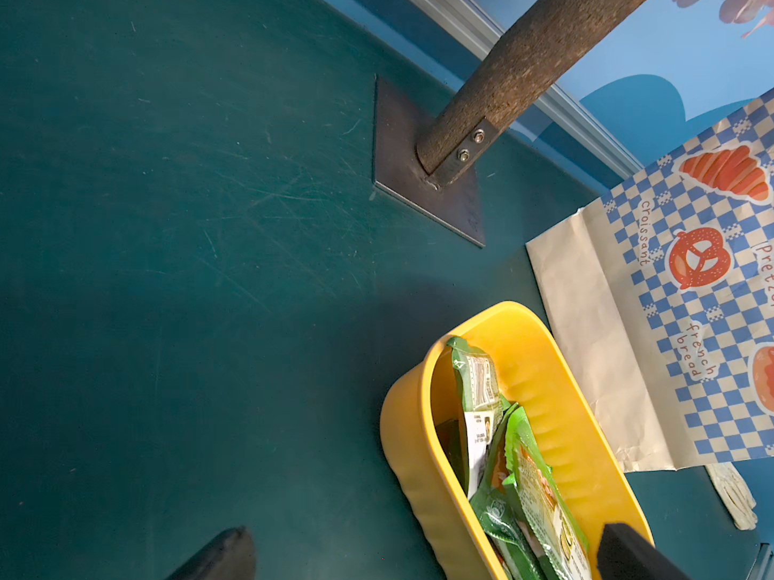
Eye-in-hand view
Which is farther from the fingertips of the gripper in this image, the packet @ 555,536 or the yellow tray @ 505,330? yellow tray
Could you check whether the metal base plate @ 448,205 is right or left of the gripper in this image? right
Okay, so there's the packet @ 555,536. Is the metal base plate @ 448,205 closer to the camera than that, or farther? farther
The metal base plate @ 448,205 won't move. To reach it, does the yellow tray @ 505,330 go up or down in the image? up
